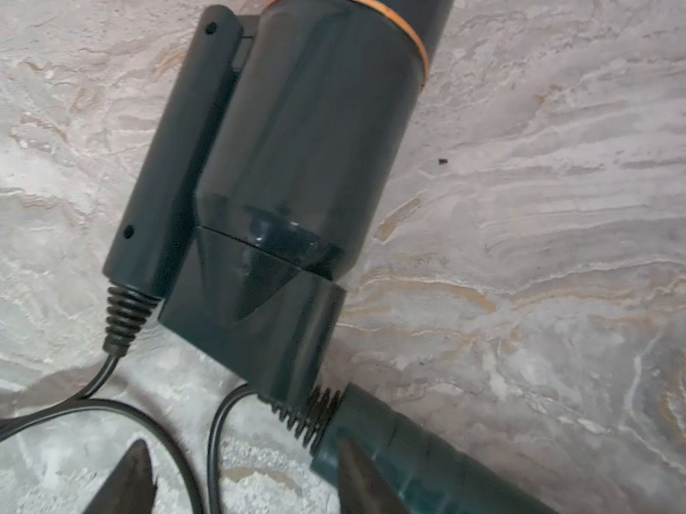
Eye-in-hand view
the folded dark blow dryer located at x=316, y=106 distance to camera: 123 millimeters
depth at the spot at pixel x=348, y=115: 126 millimeters
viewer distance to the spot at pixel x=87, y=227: 180 millimeters
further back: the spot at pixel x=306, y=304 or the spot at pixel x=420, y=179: the spot at pixel x=420, y=179
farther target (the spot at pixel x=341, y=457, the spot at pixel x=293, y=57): the spot at pixel x=293, y=57
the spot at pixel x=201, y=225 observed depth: 130 millimeters
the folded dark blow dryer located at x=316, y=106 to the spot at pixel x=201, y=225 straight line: 54 millimeters
